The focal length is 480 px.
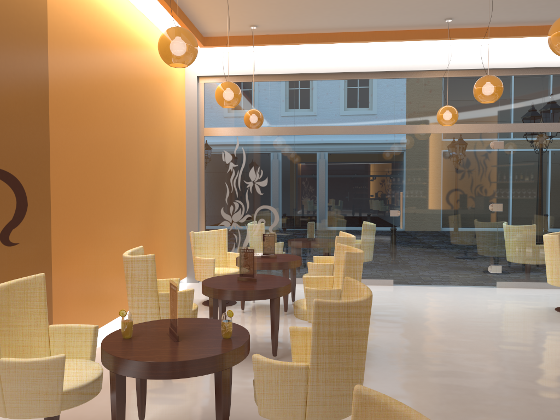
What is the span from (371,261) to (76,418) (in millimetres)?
5577

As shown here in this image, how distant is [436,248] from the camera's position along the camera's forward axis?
7932 mm

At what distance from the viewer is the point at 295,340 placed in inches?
123

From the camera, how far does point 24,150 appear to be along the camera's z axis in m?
3.89

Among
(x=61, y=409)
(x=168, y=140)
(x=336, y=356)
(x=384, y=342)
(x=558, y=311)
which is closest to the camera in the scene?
(x=336, y=356)

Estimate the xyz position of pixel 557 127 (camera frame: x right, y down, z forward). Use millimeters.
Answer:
(4384, -1309, 7660)

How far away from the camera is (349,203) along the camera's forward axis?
805 cm

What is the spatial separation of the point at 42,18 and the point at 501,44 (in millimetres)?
6600

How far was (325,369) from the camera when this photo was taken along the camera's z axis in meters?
2.46

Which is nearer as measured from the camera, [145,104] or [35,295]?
[35,295]

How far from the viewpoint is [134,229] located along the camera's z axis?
6.09 m

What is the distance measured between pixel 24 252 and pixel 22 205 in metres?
0.38

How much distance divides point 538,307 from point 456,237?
5.65 feet

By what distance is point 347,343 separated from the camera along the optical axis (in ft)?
8.20

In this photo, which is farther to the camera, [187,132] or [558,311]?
[187,132]

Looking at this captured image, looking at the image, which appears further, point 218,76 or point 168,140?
point 218,76

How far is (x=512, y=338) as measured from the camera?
16.8 ft

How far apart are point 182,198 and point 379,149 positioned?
3.35 metres

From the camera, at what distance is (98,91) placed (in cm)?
512

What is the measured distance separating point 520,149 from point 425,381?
5182 mm

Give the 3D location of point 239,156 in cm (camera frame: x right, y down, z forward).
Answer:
(-68, -91, 821)

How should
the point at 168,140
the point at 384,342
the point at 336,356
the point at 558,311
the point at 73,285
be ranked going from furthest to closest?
the point at 168,140 > the point at 558,311 > the point at 384,342 > the point at 73,285 > the point at 336,356

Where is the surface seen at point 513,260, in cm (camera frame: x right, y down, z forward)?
(377, 81, 781)
